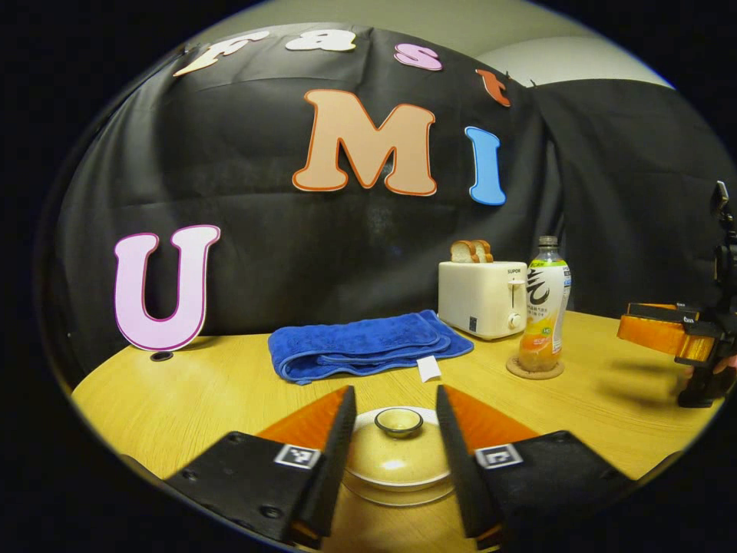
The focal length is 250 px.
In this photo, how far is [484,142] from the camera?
0.564m

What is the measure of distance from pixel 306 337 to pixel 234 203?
1.159ft

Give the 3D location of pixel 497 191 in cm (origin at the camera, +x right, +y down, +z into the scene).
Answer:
(35.7, -27.7, 58.5)

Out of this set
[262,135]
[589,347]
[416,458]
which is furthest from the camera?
[262,135]

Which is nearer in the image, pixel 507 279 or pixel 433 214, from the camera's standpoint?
pixel 507 279

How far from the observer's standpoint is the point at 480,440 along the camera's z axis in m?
0.069

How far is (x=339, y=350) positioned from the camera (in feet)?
1.218

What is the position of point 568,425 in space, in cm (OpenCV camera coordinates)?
(19.4, 17.3, 13.9)

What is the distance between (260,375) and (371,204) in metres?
0.445

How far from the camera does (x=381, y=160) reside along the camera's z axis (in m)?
0.515

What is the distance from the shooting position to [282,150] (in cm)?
45.7

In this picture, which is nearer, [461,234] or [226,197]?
[226,197]

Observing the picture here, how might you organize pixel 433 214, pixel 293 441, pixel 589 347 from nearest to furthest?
pixel 293 441 < pixel 589 347 < pixel 433 214

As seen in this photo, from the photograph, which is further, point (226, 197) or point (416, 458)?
point (226, 197)

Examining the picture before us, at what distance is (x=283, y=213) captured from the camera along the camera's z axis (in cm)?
49.0

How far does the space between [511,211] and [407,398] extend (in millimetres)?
626

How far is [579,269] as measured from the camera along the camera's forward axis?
2.112ft

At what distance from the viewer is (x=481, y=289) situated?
41.7 centimetres

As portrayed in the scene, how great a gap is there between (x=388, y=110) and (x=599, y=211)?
34.37 inches

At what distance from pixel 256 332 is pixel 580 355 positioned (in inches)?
26.50

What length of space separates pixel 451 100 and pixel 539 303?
71.3 centimetres

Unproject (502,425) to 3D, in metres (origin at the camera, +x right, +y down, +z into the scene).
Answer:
(0.056, 0.075, 0.076)

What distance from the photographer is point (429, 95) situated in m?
0.522
